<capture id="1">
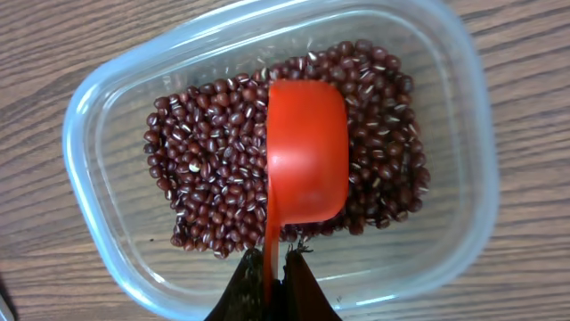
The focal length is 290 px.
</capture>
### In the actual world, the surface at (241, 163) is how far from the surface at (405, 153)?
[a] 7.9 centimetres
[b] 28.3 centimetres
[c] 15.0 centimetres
a

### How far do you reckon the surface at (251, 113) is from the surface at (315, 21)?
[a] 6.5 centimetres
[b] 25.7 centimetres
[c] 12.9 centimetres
a

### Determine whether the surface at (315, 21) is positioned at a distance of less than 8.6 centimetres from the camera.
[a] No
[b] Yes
a

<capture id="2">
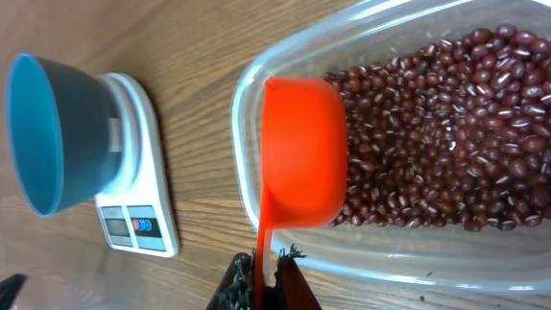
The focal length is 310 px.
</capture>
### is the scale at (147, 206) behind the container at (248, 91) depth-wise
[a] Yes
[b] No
a

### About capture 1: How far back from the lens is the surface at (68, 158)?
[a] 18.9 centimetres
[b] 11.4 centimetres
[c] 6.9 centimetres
b

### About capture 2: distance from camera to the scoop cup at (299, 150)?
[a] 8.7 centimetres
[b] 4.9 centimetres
a

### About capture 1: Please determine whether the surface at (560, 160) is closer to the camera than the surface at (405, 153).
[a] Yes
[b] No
b

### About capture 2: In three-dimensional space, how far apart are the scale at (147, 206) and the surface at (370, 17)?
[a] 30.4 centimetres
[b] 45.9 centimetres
a

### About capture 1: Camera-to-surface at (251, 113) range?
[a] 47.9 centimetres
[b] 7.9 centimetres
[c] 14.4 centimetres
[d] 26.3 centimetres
c

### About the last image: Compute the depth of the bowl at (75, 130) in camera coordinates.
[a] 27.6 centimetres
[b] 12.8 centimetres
a

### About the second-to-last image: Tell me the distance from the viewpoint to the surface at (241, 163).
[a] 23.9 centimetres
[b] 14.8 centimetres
b

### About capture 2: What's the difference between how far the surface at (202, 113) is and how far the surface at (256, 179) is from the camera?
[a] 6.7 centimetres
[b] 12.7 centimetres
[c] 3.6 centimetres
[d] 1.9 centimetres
b

